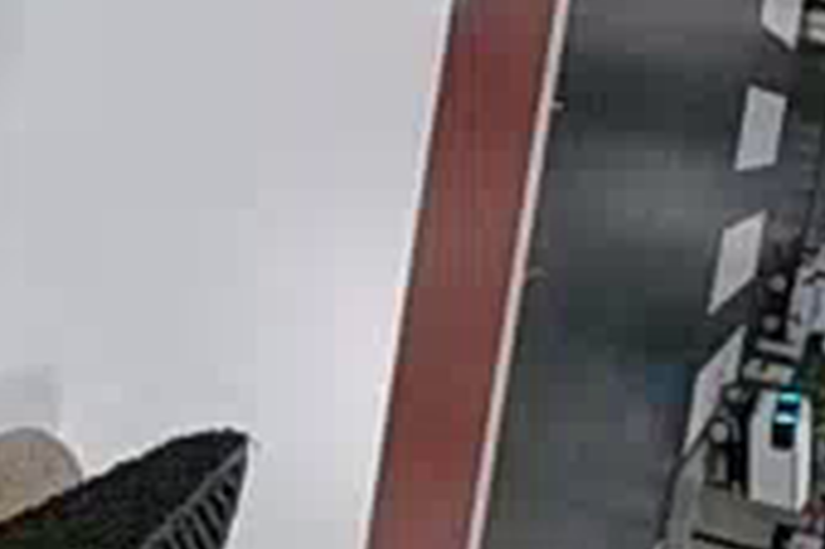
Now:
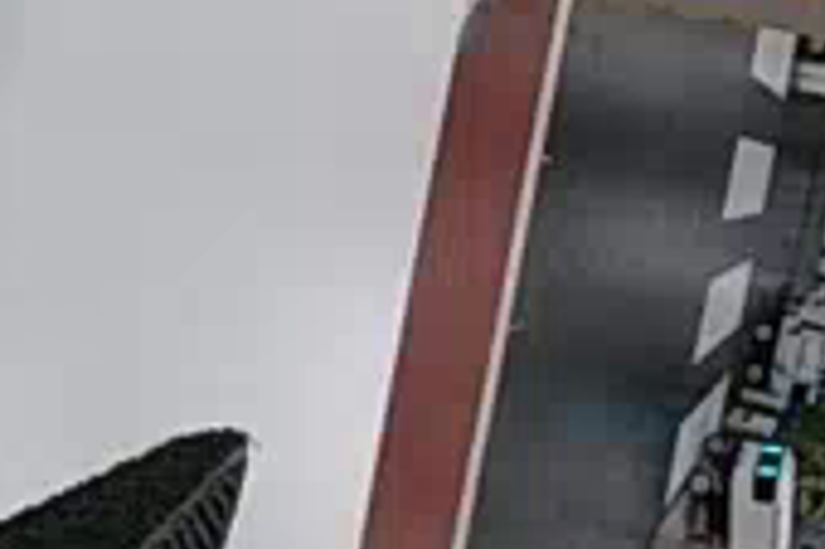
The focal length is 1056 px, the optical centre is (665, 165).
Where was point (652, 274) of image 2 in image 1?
[666, 227]
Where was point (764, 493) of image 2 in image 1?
[782, 440]
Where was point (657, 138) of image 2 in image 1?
[667, 87]
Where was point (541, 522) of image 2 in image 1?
[562, 469]
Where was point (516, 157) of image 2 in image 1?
[526, 107]
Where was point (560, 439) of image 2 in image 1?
[579, 387]
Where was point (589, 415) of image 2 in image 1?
[607, 364]
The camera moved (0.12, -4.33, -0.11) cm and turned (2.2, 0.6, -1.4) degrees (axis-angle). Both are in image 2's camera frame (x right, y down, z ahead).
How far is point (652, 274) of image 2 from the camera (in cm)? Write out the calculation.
Match in image 1: (666, 227)
Lens distortion: small
With the camera's turn undone = (666, 227) rotated by (-2.2, -0.6, 1.4) degrees = (653, 268)
Parallax in y = 268 - 274 = -6 px, too small to triangulate
Depth ≈ 506.9 cm
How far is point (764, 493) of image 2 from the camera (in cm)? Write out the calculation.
Match in image 1: (782, 440)
Lens distortion: small
With the camera's turn undone = (782, 440) rotated by (-2.2, -0.6, 1.4) degrees = (765, 486)
Parallax in y = 486 - 493 = -7 px, too small to triangulate
Depth ≈ 721.7 cm
